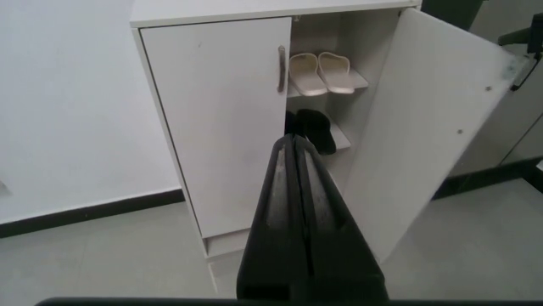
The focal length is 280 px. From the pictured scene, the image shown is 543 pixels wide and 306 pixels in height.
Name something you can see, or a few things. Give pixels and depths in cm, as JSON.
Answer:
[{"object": "white slippers", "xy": [322, 72], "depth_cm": 64.1}]

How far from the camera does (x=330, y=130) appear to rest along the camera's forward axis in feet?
2.617

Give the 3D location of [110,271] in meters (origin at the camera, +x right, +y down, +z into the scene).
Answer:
(-0.484, 0.350, 0.838)

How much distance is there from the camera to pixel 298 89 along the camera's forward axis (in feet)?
1.989

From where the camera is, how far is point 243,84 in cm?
47.7

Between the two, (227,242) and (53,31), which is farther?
(227,242)

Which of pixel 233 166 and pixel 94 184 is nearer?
pixel 233 166

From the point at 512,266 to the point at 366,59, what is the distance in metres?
0.870

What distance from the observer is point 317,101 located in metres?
0.875

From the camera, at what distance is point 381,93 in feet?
2.007

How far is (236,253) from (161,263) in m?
0.231

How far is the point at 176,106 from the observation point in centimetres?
46.2

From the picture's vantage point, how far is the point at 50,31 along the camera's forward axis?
0.567 metres

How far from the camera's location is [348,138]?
0.794 meters

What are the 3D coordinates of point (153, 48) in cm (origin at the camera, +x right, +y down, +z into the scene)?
(-16.5, -15.1, 38.9)

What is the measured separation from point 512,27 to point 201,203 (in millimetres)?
775

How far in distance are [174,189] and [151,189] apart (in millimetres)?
74

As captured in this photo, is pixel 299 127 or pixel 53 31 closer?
pixel 53 31
